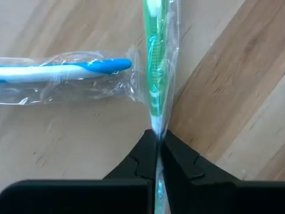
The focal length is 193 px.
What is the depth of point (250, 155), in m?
0.09
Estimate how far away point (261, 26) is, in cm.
7.9
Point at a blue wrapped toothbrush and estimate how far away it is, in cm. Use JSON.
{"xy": [36, 70], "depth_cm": 8.1}
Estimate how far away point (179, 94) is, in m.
0.09
